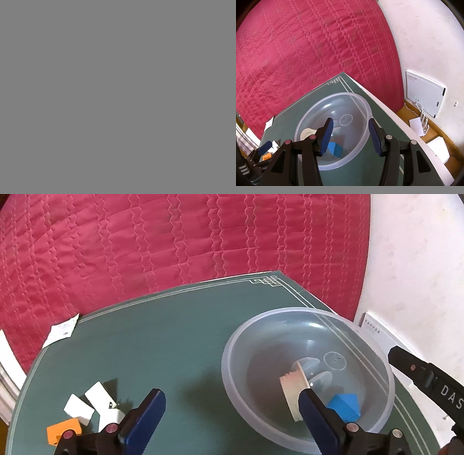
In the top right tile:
> Which of these two is further from the camera: the blue block located at (336, 149), pixel (412, 76)?
Pixel (412, 76) is the farther one.
> what is distance of the white wall box located at (424, 93) to the camera
[cm] Roughly is fine.
Estimated at 54 centimetres.
> How much farther from the camera is pixel (379, 55) than pixel (321, 97) (cm)? Roughly is fine.
My estimate is 17 centimetres.
> Does the camera see pixel (342, 134) from a shorter distance than pixel (399, 133)?
no
> How far does pixel (414, 39) lie from the point of view of this shot (cm)? Roughly is fine.
It's roughly 39 centimetres from the lens.
> Roughly how far is the white wall box located at (424, 93) from the blue block located at (336, 149) in the actual scene (cm)? Roughly is fine.
Best guess: 77 centimetres.
